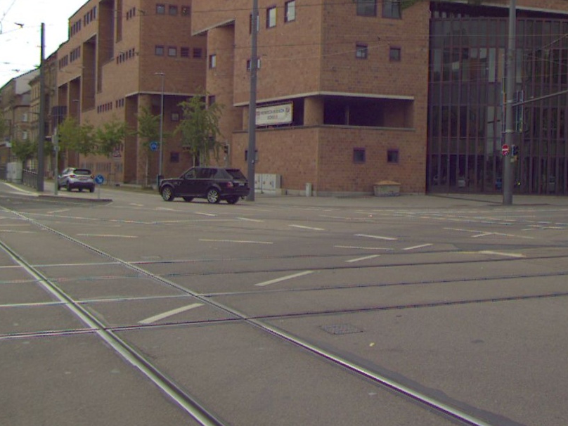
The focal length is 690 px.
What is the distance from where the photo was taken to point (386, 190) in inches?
1763

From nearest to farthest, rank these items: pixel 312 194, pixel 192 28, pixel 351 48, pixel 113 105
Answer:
pixel 312 194, pixel 351 48, pixel 192 28, pixel 113 105

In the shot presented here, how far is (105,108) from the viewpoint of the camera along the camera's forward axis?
76.1 metres

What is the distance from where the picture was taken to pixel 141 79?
216ft

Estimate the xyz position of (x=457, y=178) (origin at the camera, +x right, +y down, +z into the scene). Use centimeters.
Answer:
(1187, -228, 4675)

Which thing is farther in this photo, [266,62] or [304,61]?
[266,62]

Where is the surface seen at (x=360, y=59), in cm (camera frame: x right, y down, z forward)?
(508, -973, 4510)

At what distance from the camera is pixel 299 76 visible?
46107mm

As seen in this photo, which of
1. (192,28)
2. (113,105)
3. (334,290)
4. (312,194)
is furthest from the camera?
(113,105)

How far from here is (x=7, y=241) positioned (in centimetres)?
1372

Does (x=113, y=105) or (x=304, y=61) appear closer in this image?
(x=304, y=61)

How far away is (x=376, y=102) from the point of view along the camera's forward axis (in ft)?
161

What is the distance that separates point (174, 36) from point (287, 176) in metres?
25.8

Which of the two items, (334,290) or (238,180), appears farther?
(238,180)

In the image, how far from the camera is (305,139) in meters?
45.5

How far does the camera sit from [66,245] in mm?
13196

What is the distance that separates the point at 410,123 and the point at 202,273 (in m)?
38.2

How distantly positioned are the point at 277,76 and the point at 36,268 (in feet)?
130

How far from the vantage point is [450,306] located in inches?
305

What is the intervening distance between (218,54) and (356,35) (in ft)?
52.3

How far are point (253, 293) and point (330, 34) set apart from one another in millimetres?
38060

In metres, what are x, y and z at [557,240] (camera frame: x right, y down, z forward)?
(6.10, 0.60, 15.21)

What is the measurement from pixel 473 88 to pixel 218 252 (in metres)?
37.5
